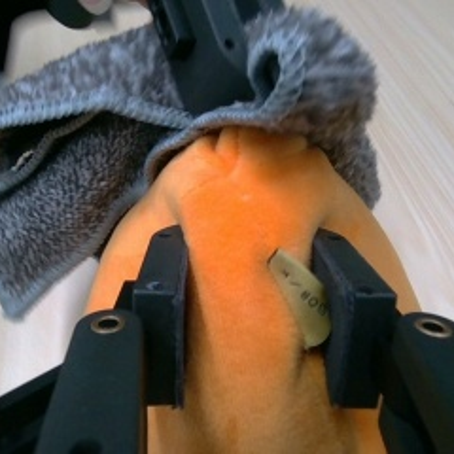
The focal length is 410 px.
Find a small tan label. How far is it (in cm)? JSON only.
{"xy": [299, 296], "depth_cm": 8.0}
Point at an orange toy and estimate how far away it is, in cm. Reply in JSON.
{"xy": [233, 362], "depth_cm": 7.6}
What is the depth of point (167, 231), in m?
0.090
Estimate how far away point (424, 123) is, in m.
0.299
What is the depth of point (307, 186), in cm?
9.1
